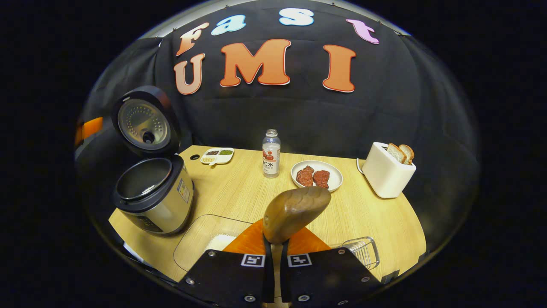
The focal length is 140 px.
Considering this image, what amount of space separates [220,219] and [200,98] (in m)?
0.729

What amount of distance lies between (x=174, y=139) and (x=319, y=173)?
0.512 metres

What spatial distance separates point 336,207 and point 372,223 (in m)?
0.139

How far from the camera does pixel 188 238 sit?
242 mm

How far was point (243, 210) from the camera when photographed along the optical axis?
0.372 m

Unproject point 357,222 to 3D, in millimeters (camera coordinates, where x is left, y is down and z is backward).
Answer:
(-242, 216, -304)

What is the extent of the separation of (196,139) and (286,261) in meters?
0.943

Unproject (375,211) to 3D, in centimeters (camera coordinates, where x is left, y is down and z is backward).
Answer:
(-33.7, 20.4, -32.8)

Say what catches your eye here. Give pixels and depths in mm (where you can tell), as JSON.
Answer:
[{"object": "divided dish", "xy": [217, 156], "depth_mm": 652}, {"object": "wire chopstick holder", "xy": [361, 250]}, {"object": "wooden spoon", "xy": [294, 211]}, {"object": "wooden table", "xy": [239, 188], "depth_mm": 464}, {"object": "cooker", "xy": [149, 201]}, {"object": "small bottle", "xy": [270, 154], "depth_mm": 465}]

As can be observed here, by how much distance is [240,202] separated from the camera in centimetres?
39.9

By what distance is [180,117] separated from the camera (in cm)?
74.1

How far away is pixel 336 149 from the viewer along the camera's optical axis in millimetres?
705

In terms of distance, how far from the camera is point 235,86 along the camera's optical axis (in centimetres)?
59.5

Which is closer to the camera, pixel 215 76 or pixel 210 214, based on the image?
pixel 210 214

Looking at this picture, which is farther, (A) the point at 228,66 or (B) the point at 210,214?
(A) the point at 228,66

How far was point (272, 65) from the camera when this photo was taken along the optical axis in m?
0.516

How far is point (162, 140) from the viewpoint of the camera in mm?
288

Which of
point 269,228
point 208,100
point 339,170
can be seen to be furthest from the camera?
point 208,100
